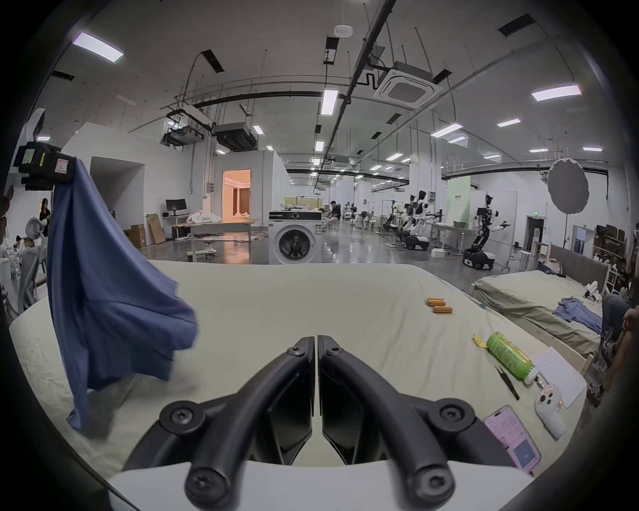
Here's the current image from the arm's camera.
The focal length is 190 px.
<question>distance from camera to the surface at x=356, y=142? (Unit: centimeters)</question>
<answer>About 780.5 cm.</answer>
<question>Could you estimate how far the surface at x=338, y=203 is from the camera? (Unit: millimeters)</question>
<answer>Its depth is about 7640 mm.</answer>
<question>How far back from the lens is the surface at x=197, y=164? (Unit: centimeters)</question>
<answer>About 520.4 cm.</answer>
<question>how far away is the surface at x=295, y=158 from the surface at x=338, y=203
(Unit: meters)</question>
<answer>Around 3.029 m, point to point.</answer>
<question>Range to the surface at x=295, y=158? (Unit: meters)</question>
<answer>Roughly 7.976 m from the viewpoint.</answer>
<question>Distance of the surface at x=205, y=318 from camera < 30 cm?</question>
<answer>Nope.</answer>
